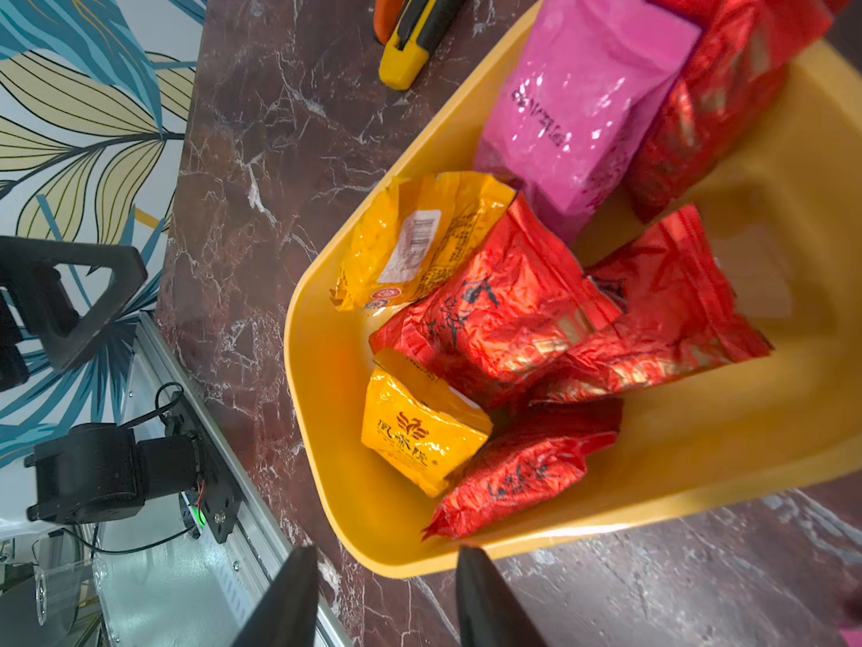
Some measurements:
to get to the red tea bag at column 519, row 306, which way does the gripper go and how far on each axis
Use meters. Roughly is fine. right 0.05 meters, up 0.03 meters and forward 0.08 meters
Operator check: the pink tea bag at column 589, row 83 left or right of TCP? right
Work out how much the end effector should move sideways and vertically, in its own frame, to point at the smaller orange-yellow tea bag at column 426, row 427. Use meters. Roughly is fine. right 0.02 meters and down 0.02 meters
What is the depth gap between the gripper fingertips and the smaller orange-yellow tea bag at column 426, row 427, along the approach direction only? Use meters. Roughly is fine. roughly 0.08 meters
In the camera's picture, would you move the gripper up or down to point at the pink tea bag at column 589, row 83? up
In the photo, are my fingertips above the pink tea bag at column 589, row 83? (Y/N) N
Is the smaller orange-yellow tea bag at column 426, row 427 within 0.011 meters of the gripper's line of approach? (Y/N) N
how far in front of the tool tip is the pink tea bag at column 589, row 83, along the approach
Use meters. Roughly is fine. roughly 0.08 meters
